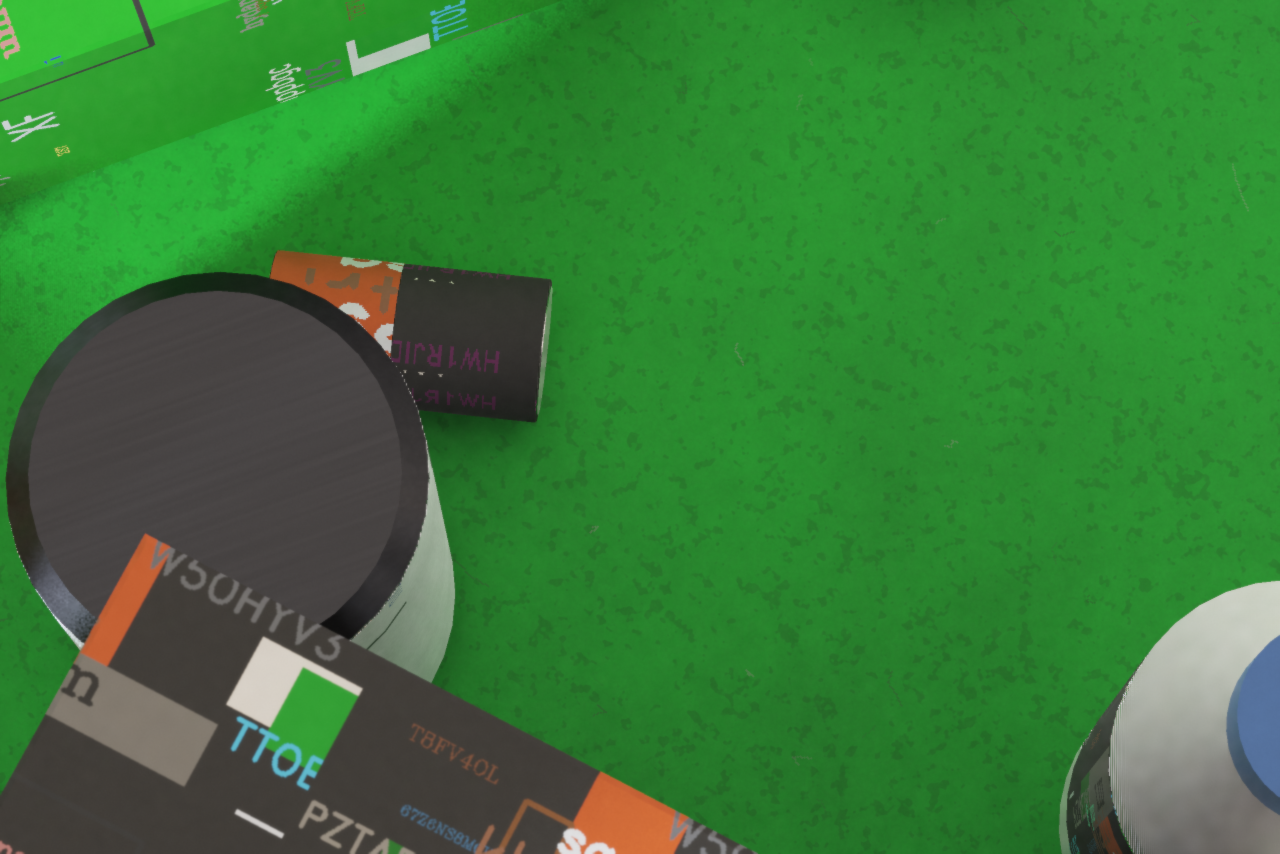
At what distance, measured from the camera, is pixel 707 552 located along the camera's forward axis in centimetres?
84.4

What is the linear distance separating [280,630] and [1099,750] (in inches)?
10.93

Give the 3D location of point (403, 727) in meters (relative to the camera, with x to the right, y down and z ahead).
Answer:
(-0.026, 0.033, 0.514)

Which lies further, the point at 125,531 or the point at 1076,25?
the point at 1076,25

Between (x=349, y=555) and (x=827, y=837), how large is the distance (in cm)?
14.8

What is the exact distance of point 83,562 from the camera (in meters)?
0.72

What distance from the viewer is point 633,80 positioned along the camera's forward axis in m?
0.86

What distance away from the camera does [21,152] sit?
829 millimetres

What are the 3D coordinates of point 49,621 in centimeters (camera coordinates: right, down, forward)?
(-10.7, 3.5, 84.1)

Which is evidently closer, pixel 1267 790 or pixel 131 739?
pixel 131 739

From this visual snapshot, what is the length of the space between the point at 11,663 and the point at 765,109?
171 mm

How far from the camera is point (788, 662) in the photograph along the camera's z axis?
0.84 metres

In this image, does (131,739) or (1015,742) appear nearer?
(131,739)

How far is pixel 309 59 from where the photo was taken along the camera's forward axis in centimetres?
83.9

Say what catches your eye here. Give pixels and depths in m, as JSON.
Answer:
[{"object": "battery", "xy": [442, 328], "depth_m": 0.825}]

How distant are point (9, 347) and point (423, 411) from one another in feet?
0.25

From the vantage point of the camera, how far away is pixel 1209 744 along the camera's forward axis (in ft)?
2.34

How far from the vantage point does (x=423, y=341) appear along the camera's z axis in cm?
82.5
